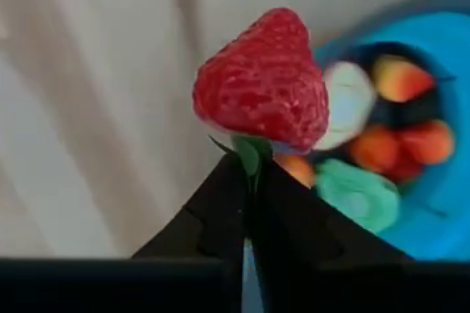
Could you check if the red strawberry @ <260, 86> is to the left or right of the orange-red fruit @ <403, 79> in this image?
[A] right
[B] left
B
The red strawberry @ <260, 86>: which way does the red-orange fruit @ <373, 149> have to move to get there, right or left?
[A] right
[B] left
B
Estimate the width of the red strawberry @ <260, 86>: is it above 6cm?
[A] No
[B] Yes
A
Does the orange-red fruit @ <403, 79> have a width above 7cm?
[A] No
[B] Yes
A
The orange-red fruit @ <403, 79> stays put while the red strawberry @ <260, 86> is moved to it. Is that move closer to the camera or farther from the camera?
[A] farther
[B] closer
A
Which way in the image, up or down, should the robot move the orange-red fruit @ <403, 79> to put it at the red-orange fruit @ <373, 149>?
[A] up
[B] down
B
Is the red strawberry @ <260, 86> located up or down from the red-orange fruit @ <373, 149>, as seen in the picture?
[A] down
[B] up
B
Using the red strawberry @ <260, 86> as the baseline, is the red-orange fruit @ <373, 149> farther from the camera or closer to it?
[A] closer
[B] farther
B
